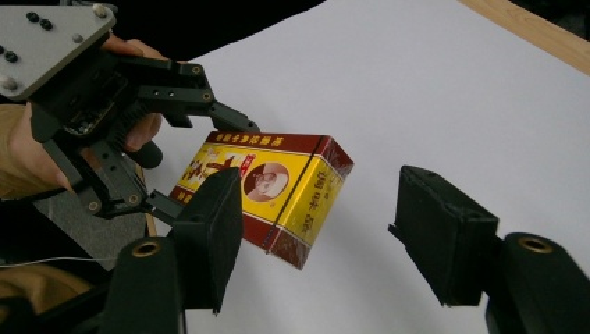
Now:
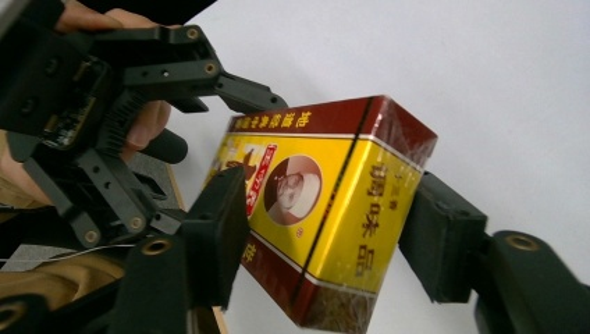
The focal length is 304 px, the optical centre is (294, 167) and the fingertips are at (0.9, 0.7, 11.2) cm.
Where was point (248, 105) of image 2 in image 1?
[231, 125]
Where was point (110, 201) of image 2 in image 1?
[113, 180]
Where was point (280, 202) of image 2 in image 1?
[257, 189]
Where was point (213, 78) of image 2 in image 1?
[208, 103]
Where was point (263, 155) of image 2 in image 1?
[243, 160]
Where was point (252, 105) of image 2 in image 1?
[235, 126]
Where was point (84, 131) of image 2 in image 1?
[100, 125]
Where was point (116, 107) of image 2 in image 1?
[126, 112]
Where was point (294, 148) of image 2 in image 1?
[269, 157]
